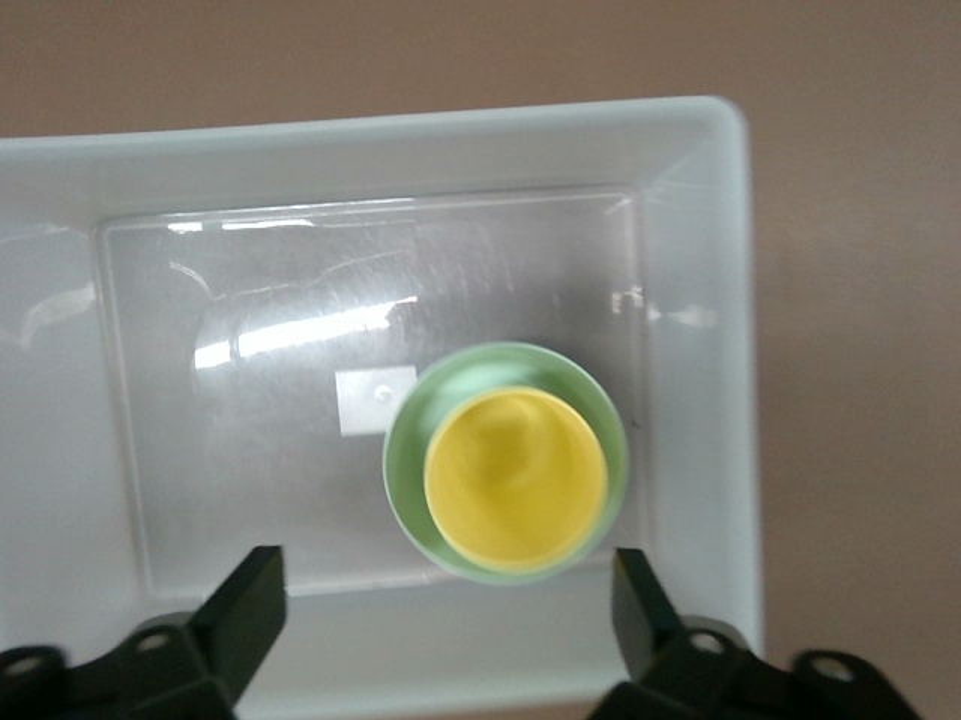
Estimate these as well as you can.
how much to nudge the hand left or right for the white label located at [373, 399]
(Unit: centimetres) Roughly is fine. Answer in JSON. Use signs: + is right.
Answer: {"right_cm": -5}
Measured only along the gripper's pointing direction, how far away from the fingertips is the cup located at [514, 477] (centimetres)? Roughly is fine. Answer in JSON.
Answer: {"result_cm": 15}
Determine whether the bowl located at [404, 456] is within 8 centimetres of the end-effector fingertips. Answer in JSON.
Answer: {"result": false}
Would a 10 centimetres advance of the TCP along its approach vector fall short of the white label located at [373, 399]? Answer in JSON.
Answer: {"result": true}
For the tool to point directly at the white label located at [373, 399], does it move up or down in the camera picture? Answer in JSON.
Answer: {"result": "up"}
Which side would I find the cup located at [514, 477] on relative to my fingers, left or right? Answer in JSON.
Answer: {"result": "right"}
